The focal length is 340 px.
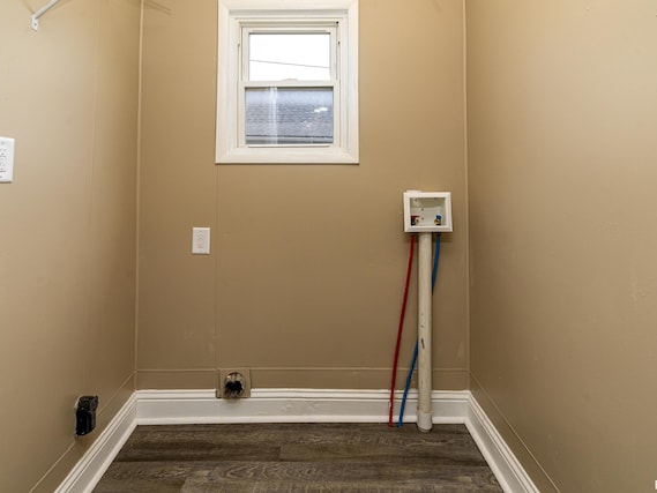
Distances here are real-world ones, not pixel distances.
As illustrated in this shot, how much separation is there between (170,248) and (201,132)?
63 cm

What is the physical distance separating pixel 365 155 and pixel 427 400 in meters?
1.28

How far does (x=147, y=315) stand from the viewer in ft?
5.68

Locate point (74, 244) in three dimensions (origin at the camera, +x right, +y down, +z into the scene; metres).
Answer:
(-0.94, -0.01, 1.23)

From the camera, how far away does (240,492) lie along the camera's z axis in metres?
1.28

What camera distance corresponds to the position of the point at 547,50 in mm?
1103

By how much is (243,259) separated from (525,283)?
1272 millimetres

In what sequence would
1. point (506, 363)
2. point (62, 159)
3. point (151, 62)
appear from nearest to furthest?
1. point (62, 159)
2. point (506, 363)
3. point (151, 62)

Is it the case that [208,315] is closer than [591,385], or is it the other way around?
[591,385]

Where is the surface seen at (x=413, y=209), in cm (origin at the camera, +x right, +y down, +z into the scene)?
(44, -19, 173)

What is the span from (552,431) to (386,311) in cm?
84

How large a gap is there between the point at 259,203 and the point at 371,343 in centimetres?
93

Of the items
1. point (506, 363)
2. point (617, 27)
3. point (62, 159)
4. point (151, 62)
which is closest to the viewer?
point (617, 27)

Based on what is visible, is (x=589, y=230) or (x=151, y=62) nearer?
(x=589, y=230)

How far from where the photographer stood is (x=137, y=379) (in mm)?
1732

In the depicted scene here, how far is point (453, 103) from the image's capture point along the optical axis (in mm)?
1772

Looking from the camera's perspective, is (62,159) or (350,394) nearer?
(62,159)

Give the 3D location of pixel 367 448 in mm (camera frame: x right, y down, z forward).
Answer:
(177, 917, 1535)

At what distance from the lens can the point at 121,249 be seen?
5.19ft

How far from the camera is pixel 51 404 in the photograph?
3.65 ft

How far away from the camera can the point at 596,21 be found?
2.96 feet

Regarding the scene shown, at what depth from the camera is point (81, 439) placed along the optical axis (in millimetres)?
1276

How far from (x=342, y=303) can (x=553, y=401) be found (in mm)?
964
